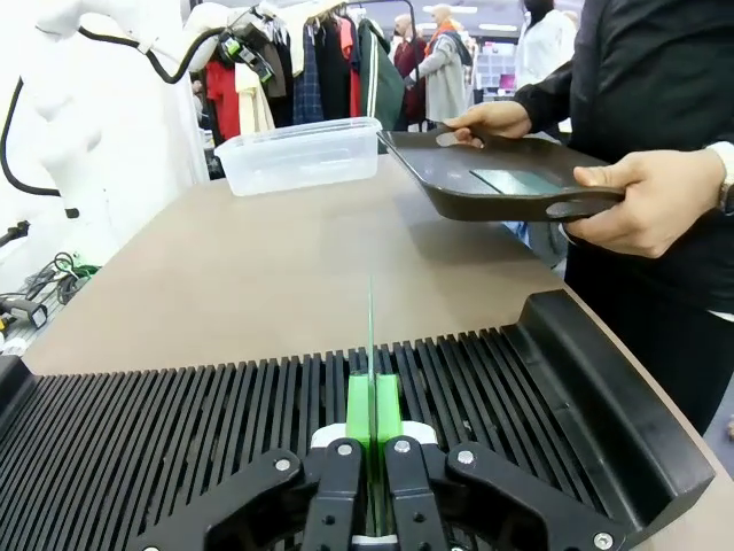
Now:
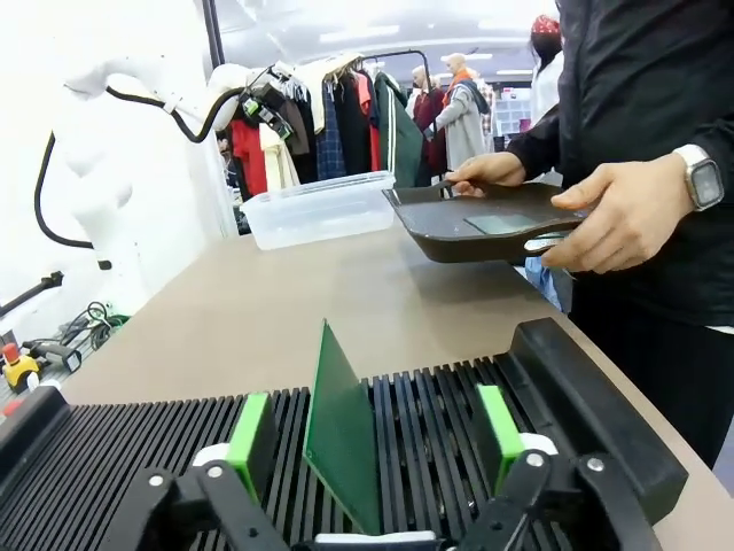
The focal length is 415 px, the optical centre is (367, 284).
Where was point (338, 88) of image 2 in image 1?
[320, 33]
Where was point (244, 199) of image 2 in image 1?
[217, 142]
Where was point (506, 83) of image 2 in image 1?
[488, 37]
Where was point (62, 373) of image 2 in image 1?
[28, 330]
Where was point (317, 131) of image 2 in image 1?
[295, 74]
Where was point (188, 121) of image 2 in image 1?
[164, 61]
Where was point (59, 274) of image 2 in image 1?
[25, 224]
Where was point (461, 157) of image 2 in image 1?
[442, 107]
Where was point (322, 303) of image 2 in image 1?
[308, 259]
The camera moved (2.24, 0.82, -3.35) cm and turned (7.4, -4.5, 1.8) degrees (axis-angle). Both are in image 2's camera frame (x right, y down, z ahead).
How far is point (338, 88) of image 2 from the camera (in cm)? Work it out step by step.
Match in image 1: (320, 33)
Lens distortion: too large to triangulate
Depth ≈ 186.4 cm
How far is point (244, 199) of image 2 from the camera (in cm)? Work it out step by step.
Match in image 1: (217, 142)
Lens distortion: too large to triangulate
Depth ≈ 224.8 cm
